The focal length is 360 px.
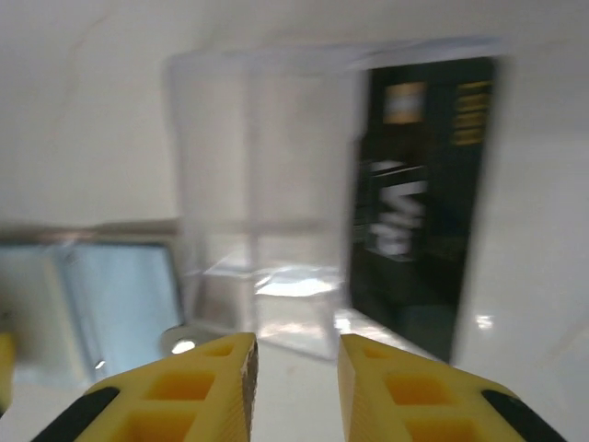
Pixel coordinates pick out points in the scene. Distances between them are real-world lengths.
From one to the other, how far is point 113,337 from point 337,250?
14.3 centimetres

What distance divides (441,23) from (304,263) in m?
0.118

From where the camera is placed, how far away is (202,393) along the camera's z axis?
0.237 feet

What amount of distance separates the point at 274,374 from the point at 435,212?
0.140 metres

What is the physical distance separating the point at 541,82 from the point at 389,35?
60 mm

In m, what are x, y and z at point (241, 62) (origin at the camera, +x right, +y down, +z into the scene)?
(-0.023, -0.071, 0.160)

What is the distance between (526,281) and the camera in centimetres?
15.8

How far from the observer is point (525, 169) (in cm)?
14.6

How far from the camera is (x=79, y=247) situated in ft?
0.655

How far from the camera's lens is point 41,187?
205 millimetres

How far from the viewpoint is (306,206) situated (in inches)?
6.76

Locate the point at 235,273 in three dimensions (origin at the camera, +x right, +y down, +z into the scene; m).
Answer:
(-0.030, 0.027, 0.191)

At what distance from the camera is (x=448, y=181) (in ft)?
0.348

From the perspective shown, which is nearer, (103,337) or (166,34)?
(166,34)

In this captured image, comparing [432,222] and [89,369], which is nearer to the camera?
[432,222]

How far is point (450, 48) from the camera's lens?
14.0 cm

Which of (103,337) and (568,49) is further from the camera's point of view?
(103,337)

